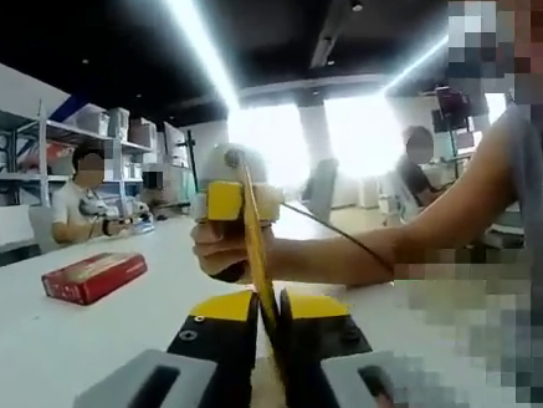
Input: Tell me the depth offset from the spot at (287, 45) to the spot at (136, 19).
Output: -1.31 metres.
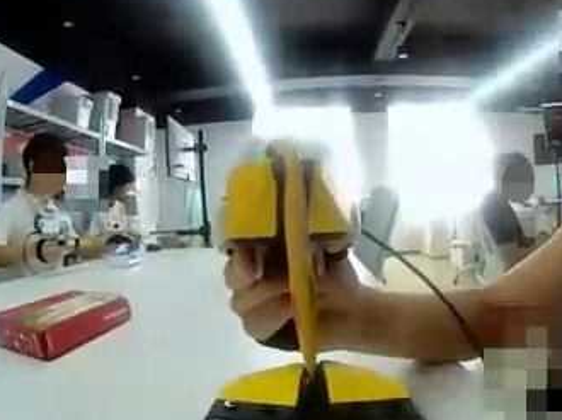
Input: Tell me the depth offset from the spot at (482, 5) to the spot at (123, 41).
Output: 0.44 metres.
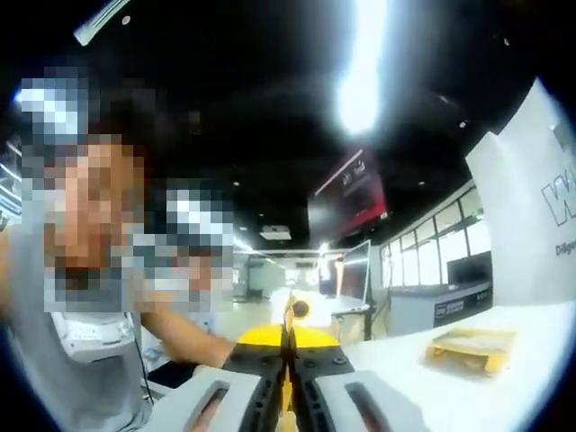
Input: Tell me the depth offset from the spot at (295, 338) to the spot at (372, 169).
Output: 0.51 metres.
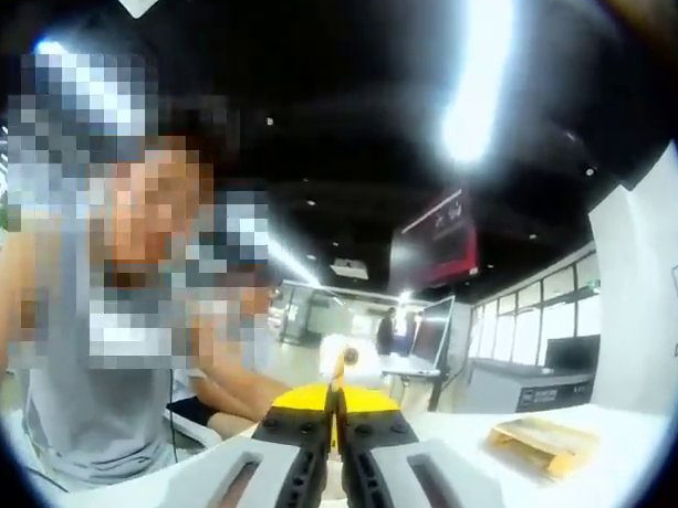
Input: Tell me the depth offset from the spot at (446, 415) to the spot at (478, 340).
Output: 3.76 metres.
